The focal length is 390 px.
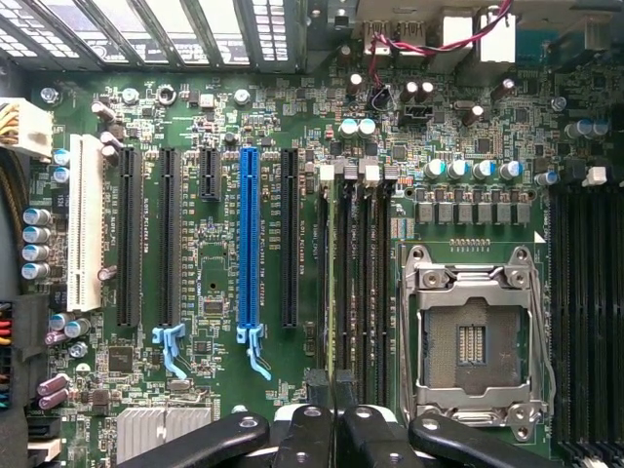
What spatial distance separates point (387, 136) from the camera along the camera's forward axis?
206mm

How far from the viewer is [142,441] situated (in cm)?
19.1

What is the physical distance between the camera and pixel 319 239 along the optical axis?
0.20 m

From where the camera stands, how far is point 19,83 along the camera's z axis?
0.20 m

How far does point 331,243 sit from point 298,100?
0.08 meters

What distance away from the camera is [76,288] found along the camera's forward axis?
0.611 feet

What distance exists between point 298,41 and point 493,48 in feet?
0.30

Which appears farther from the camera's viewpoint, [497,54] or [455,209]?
[455,209]

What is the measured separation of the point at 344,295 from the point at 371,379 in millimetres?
46

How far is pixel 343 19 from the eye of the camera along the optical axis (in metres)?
0.18

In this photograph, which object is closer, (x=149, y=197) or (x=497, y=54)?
(x=497, y=54)

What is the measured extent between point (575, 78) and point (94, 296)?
0.930 feet

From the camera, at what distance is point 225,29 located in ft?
0.54

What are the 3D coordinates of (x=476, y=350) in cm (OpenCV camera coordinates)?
(8.8, 5.9, 20.3)

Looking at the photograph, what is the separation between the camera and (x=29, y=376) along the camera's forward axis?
183 millimetres

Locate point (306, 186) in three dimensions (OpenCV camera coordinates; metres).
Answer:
(-0.002, -0.027, 0.204)

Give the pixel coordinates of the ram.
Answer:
(331, 283)

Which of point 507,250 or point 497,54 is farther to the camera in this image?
point 507,250
